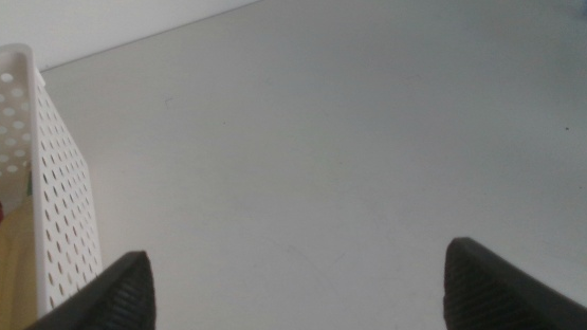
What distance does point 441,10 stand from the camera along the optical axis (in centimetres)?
58.8

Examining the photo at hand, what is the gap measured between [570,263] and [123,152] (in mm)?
423

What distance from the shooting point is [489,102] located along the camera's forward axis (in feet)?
1.630

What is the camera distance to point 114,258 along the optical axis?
42.5cm

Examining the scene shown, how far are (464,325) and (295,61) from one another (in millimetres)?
476

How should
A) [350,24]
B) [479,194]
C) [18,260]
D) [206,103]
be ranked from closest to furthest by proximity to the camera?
[18,260]
[479,194]
[206,103]
[350,24]

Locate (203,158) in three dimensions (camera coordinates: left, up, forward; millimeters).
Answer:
(91, 7, 485)

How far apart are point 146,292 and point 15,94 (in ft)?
1.209

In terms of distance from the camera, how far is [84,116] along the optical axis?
530 millimetres

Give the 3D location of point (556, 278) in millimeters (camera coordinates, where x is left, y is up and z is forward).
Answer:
(-209, -90, 386)

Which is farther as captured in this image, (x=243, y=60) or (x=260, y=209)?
(x=243, y=60)

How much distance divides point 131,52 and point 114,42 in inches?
1.07

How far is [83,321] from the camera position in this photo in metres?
0.083

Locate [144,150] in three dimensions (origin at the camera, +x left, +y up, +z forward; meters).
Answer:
(0.154, 0.015, 0.496)

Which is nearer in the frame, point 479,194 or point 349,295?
point 349,295

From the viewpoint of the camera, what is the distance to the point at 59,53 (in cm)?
57.6

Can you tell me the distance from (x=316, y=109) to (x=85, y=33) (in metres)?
0.295

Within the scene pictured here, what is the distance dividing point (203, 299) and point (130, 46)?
13.89 inches

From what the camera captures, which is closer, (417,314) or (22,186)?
(417,314)

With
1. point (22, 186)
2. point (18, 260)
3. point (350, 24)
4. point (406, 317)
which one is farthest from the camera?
point (350, 24)

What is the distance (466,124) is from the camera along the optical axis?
19.03 inches

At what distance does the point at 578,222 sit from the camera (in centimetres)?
41.2

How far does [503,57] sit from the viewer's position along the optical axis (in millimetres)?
532
